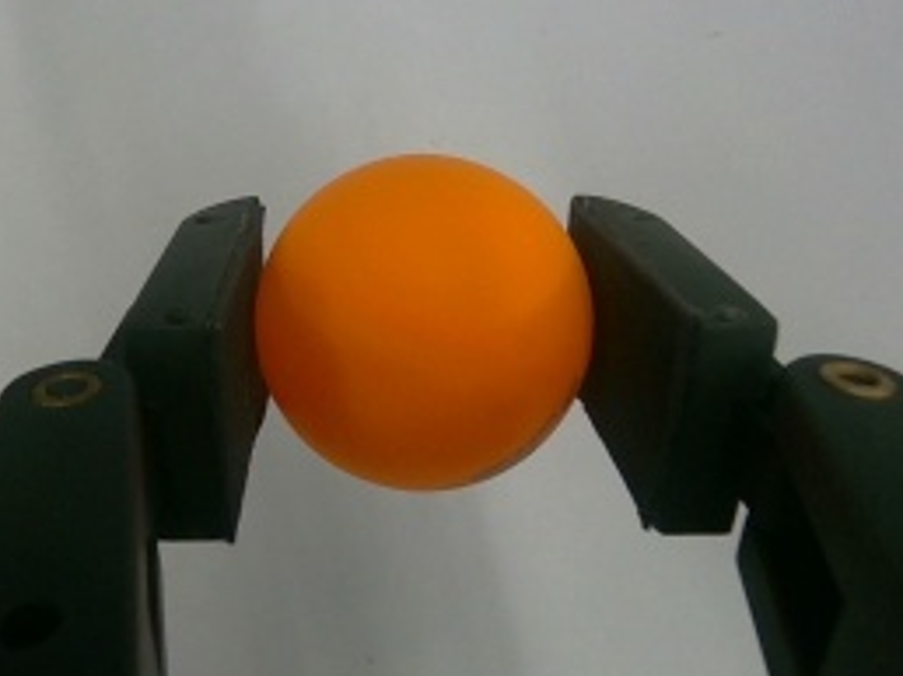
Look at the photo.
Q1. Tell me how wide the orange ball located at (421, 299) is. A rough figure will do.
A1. about 41 mm

